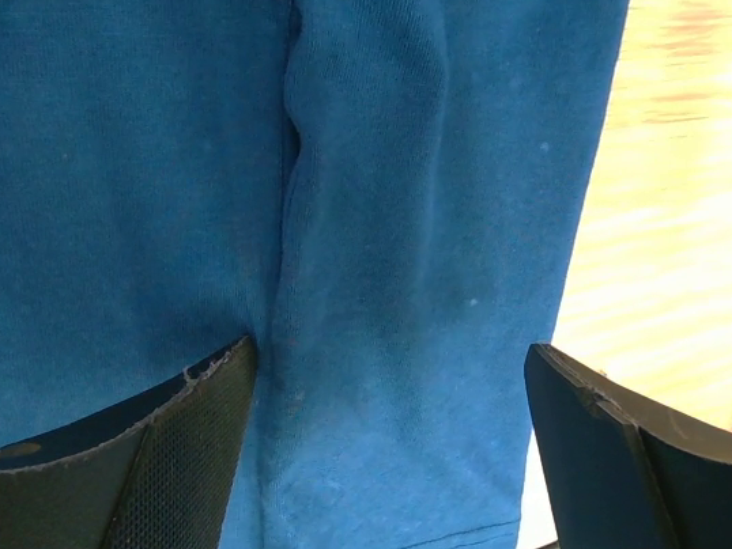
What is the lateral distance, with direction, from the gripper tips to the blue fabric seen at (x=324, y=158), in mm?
Left by 16 mm.
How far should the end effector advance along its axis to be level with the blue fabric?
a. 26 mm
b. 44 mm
a.
